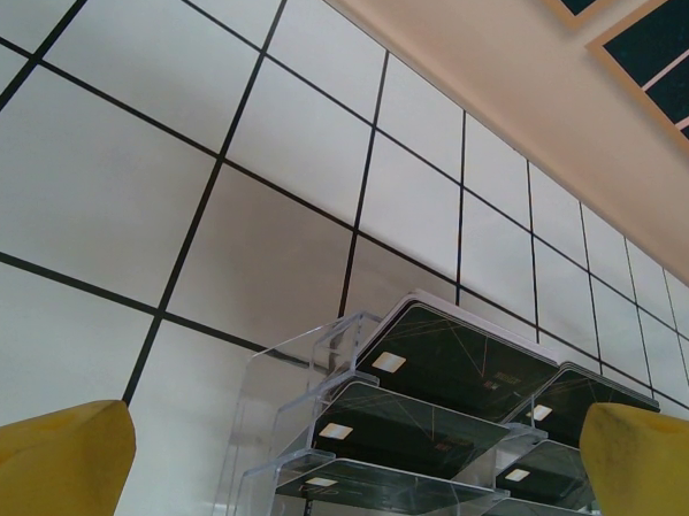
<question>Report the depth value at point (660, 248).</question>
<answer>Approx. 62.9 cm.</answer>
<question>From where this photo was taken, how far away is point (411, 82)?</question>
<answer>Approx. 41.5 cm.</answer>
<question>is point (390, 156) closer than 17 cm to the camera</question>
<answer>No.</answer>
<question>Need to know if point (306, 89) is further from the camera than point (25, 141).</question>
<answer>Yes.</answer>
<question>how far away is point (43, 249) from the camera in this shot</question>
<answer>Approx. 20.0 cm.</answer>
